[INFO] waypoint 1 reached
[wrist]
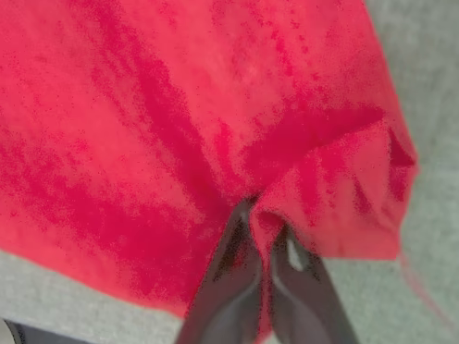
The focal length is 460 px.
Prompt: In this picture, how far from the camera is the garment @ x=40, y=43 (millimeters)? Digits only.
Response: 97

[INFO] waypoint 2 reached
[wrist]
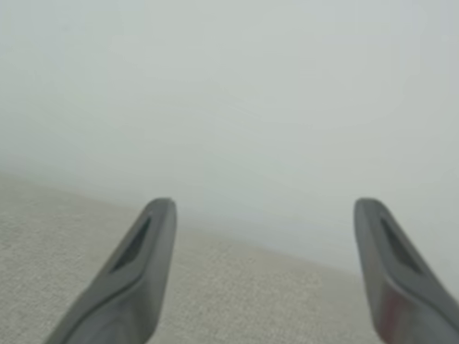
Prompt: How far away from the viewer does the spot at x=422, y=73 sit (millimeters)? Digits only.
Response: 505

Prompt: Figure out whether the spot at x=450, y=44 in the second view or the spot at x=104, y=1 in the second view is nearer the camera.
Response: spot at x=450, y=44 in the second view

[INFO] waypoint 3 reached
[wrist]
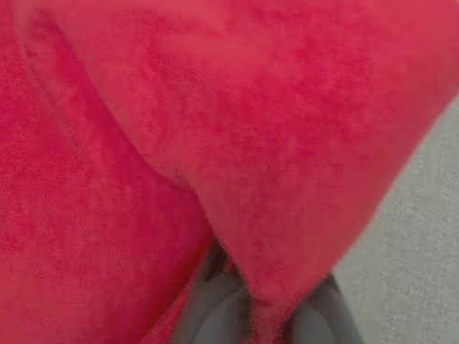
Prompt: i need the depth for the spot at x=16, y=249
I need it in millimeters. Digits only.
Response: 156

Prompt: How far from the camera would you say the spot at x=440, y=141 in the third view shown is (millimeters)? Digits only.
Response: 274

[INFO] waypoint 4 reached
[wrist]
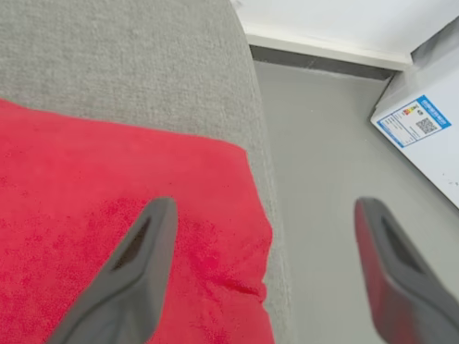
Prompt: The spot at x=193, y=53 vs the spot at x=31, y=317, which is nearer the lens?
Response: spot at x=31, y=317

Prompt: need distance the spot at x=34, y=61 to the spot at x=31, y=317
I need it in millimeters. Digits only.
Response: 123

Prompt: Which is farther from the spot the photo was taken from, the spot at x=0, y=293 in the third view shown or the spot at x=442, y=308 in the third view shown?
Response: spot at x=442, y=308 in the third view shown

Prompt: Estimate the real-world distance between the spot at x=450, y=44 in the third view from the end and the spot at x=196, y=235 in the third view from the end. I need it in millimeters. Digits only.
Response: 347

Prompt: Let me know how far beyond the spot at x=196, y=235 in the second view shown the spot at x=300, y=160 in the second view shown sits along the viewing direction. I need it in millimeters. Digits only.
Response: 115

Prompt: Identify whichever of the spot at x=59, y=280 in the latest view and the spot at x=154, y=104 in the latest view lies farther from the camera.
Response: spot at x=154, y=104 in the latest view

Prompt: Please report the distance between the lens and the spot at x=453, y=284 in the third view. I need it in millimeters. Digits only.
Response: 255

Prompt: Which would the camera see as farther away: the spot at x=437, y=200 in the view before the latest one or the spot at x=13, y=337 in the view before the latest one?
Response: spot at x=437, y=200 in the view before the latest one

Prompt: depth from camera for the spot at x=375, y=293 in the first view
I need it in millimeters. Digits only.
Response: 109

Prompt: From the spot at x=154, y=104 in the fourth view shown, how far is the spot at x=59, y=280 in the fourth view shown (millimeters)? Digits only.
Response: 108

